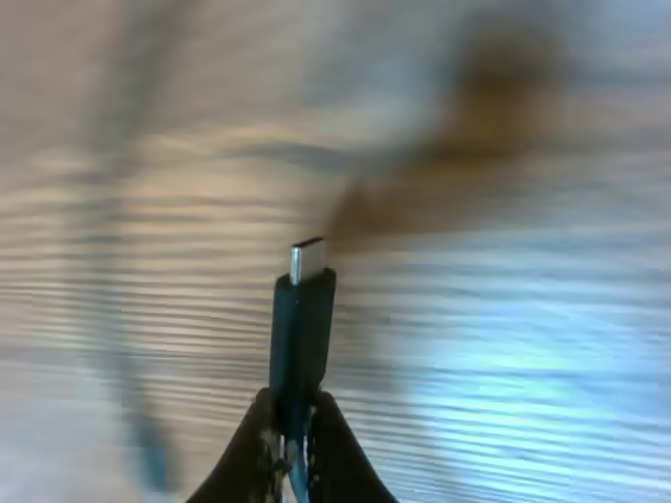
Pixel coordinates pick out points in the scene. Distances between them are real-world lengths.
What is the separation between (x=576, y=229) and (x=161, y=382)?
0.468 feet

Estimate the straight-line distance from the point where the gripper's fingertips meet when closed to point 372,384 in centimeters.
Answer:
4.5

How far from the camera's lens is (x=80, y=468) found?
0.682 ft

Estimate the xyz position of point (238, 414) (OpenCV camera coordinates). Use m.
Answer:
(-0.035, 0.058, 0.158)

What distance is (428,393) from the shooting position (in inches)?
5.11

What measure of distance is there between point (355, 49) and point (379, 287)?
0.059 m

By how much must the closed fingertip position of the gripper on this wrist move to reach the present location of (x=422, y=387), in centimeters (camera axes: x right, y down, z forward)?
(3.2, 0.4, 3.5)

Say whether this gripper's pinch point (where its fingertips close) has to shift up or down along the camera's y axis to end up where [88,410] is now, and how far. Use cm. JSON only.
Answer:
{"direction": "down", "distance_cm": 3.4}

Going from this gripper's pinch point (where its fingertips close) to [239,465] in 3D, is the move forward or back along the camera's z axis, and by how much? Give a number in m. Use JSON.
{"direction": "back", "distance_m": 0.033}

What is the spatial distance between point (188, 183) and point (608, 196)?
4.08 inches

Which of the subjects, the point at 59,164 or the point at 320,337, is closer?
the point at 320,337

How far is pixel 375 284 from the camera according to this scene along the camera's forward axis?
0.122 m

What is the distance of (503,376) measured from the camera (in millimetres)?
121

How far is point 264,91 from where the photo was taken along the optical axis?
111mm

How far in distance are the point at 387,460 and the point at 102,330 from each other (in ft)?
0.367

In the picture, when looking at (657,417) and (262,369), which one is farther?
(262,369)

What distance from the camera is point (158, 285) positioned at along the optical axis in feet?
0.481

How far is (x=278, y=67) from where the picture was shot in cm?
10.8

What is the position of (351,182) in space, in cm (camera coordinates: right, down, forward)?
(0.4, -1.7, 11.3)

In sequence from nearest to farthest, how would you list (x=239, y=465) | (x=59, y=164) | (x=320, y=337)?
(x=239, y=465) < (x=320, y=337) < (x=59, y=164)

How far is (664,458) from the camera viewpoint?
11.6 centimetres

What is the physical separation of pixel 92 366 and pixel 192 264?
76 millimetres

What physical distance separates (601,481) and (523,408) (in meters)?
0.028

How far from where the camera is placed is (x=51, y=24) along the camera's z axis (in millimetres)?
122

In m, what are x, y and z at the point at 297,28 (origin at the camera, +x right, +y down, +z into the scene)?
(-0.009, -0.051, 0.103)

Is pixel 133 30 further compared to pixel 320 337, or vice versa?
pixel 133 30

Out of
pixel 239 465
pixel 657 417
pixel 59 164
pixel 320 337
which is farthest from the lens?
pixel 59 164
